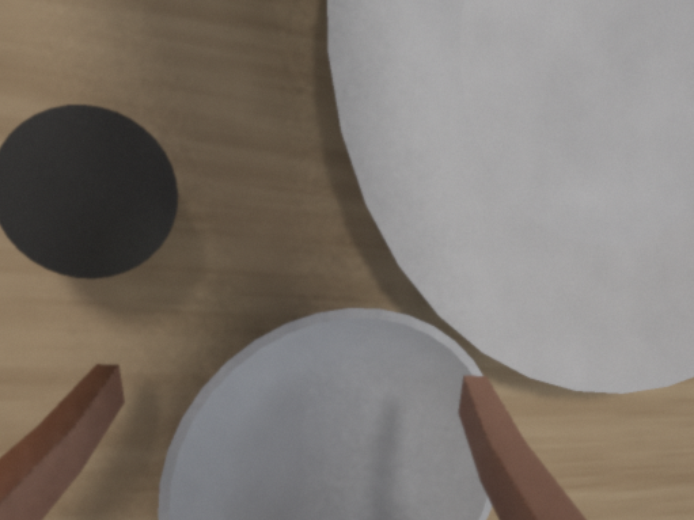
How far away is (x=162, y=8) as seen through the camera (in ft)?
0.514

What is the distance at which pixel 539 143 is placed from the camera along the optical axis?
201 millimetres

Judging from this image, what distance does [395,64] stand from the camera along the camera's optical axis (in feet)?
0.549

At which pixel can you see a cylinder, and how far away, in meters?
(83, 192), 0.115 meters

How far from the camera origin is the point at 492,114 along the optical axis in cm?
19.3

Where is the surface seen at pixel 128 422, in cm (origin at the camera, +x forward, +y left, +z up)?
(16.8, 7.0, -5.2)

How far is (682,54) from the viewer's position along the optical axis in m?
0.217

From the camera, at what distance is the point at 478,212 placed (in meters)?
0.190

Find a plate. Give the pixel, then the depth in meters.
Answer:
(564,148), 0.205 meters

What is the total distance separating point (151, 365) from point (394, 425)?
0.291 ft

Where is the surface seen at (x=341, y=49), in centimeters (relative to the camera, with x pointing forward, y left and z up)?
(15.2, 0.2, 5.9)

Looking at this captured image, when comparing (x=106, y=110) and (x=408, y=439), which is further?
(x=408, y=439)

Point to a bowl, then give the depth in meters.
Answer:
(325,466), 0.189 meters

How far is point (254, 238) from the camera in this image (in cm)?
17.4

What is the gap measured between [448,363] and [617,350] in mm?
76

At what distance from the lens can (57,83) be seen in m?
0.150

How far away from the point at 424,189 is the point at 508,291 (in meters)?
0.050

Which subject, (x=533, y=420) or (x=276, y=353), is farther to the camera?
(x=533, y=420)

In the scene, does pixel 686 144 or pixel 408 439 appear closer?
pixel 408 439

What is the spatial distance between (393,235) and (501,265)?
0.051 metres
